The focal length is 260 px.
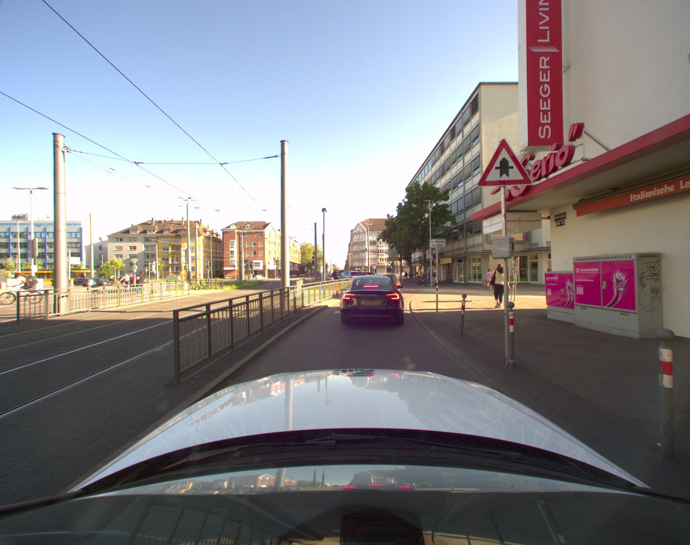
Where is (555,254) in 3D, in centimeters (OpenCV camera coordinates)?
(621, -51, 781)

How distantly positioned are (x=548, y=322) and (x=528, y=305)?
426 centimetres

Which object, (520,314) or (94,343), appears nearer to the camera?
(94,343)

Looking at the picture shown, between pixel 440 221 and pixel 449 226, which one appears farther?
pixel 449 226

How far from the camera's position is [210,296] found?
1668 centimetres

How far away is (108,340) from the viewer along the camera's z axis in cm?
562

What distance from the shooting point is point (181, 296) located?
53.8 ft

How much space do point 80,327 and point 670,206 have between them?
1429 cm

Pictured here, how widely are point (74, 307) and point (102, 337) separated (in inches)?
211

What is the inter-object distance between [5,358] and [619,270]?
11.8 meters

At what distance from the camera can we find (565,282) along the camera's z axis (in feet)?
23.0

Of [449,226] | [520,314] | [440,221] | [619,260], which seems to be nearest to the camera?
[619,260]

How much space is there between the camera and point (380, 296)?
6.95m

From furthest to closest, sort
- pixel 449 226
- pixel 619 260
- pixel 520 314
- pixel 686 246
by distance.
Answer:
1. pixel 449 226
2. pixel 520 314
3. pixel 619 260
4. pixel 686 246

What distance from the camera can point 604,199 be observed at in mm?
5922

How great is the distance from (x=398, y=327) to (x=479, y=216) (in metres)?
5.00

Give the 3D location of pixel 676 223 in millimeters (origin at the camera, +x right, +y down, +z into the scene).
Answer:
(6243, -905, 4934)

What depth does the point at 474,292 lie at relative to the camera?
1798 cm

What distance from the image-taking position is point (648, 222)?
17.7ft

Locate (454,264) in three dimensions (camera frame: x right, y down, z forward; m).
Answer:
(13.15, -0.80, 32.49)

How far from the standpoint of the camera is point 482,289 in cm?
2092

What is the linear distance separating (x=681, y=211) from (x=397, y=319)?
19.4 ft

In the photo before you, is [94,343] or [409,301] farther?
[409,301]
